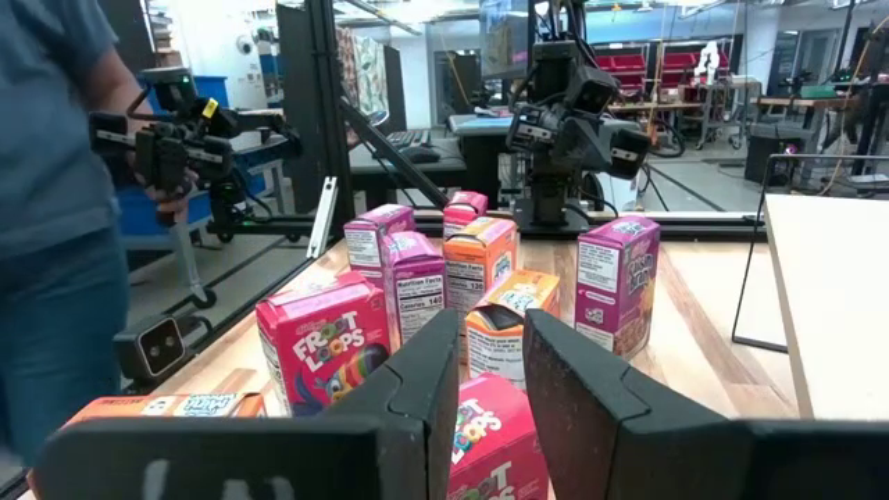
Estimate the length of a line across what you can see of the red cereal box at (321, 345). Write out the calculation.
Actual span ≈ 7.9 cm
Endpoints: (268, 363), (386, 325)
Apparent span = √((386 − 268)² + (363 − 325)²) = 124 px
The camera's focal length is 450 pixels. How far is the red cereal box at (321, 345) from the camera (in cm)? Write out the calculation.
Depth = focal length × actual span / apparent span = 450 × 7.9 / 124 = 28.7 cm
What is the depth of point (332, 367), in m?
0.295
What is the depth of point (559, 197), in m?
0.728
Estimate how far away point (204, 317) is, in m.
0.499
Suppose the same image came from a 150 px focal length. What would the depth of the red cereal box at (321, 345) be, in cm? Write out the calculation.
Depth = focal length × actual span / apparent span = 150 × 7.9 / 124 = 9.6 cm
